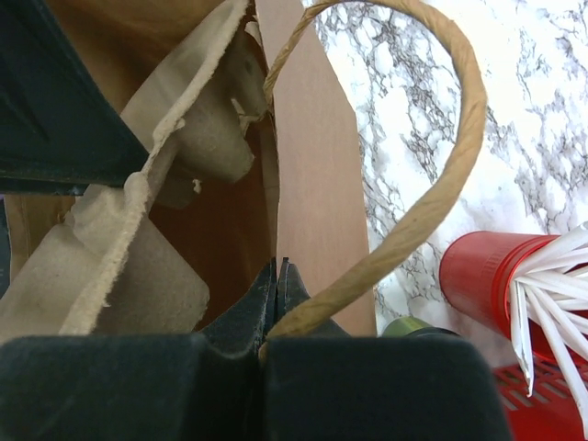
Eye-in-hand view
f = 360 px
In camera coordinates, the point at 546,231 has a depth of 0.436 m.
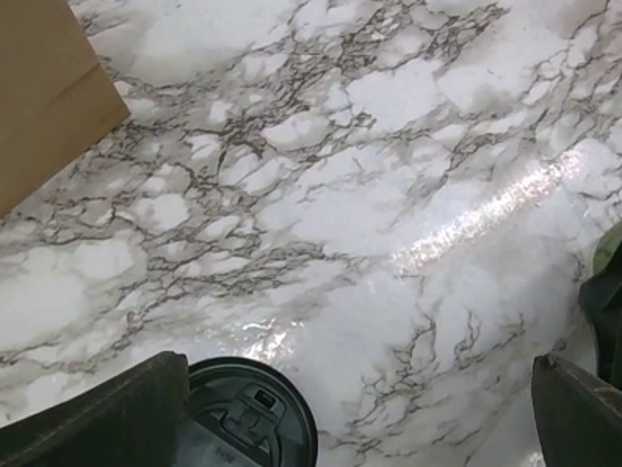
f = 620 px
In camera coordinates, the point at 405,223 has a depth of 0.374 m.
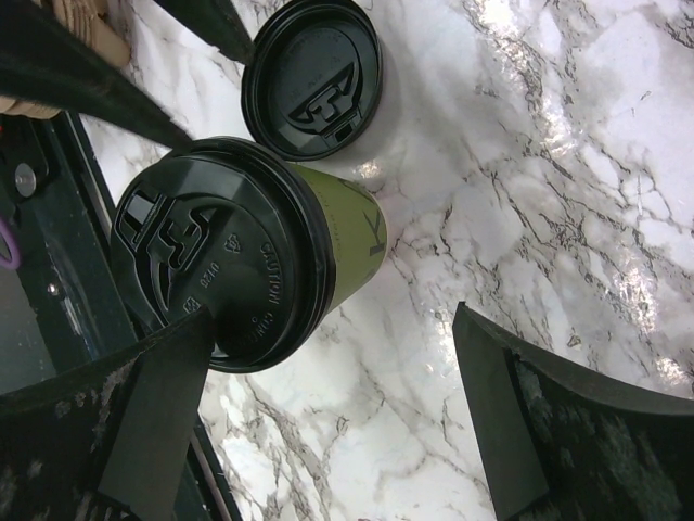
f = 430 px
In camera coordinates, the point at 368,156 has a depth of 0.248 m.
